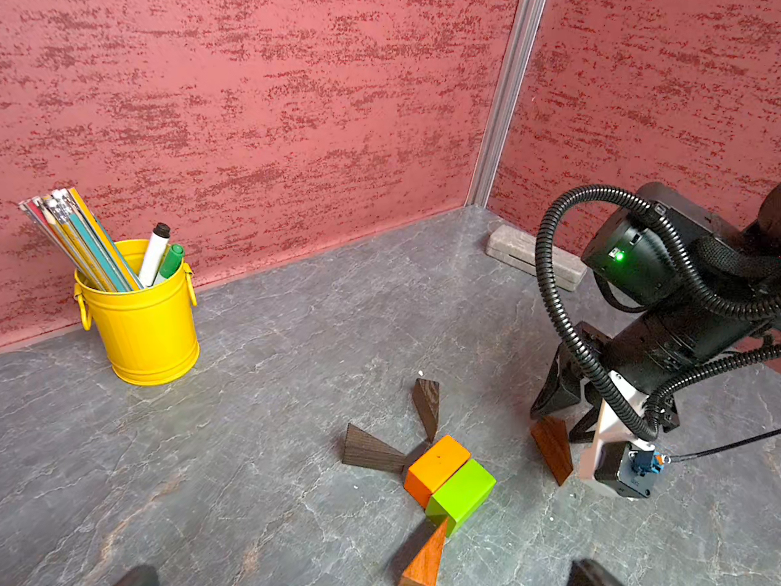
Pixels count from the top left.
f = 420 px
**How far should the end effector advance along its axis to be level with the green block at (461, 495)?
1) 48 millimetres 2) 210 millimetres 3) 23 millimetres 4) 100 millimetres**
2)

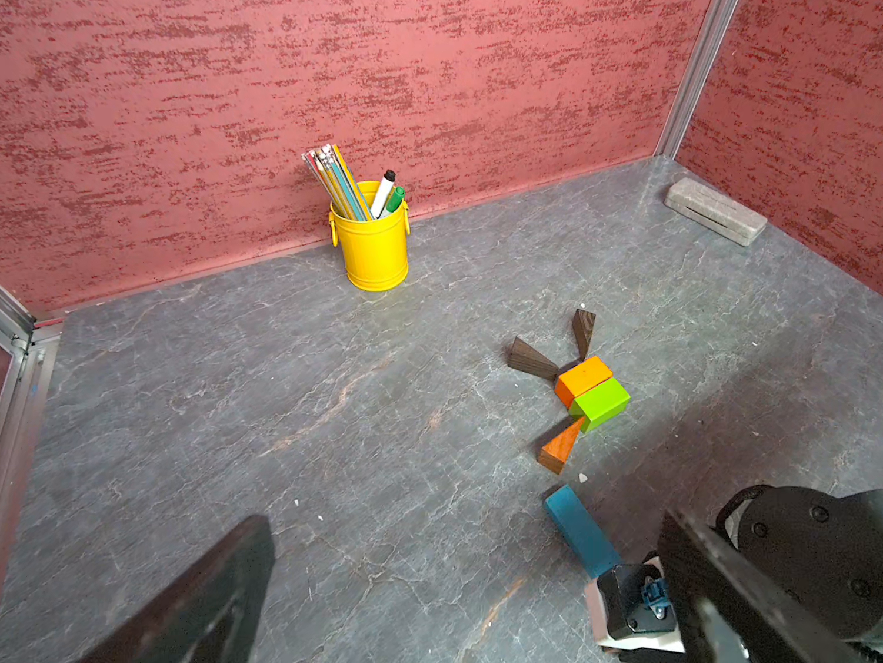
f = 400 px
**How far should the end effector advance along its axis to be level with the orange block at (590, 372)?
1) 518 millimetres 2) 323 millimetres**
2)

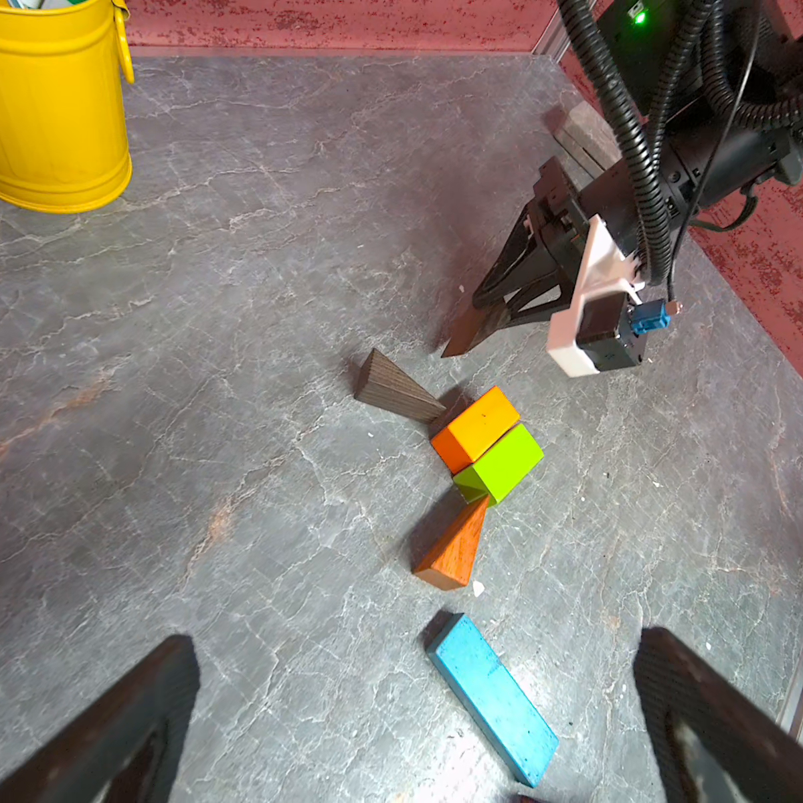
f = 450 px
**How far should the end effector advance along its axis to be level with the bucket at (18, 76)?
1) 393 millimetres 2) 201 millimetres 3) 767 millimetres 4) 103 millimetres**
2)

